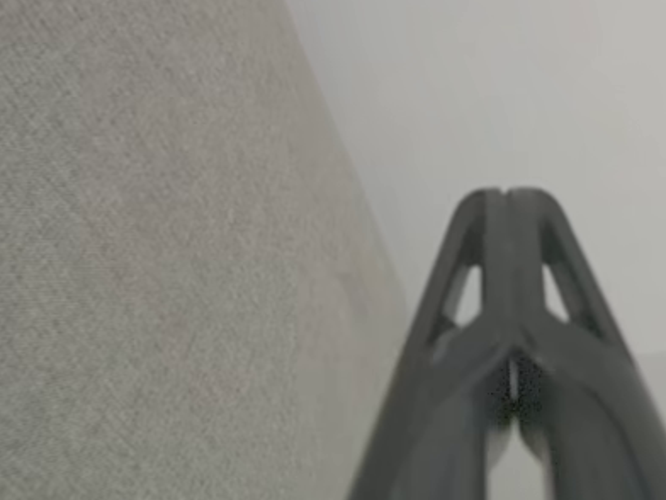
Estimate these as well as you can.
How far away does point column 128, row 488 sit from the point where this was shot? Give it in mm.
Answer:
Approximately 263 millimetres
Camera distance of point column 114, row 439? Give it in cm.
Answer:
Approximately 25.8 centimetres
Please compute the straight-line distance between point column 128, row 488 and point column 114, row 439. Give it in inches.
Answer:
Approximately 0.6 inches
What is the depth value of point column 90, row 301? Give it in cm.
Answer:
Approximately 25.2 centimetres
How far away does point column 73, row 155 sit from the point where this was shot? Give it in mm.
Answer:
Approximately 249 millimetres
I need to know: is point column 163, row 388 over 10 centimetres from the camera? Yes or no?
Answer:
Yes
